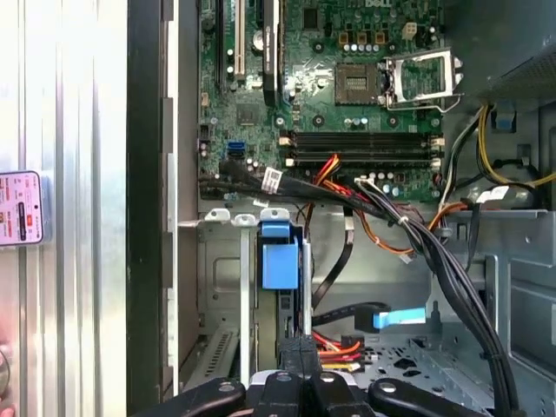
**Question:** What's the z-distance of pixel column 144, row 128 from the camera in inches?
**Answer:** 7.4 in

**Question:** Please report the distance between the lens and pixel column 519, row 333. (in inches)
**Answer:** 9.3 in

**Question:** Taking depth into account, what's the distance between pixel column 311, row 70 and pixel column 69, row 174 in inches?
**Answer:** 10.8 in

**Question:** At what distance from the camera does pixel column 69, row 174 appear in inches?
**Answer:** 14.2 in

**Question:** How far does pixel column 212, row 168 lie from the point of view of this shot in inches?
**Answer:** 13.5 in

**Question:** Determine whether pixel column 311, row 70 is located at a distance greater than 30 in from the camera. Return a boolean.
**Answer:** False

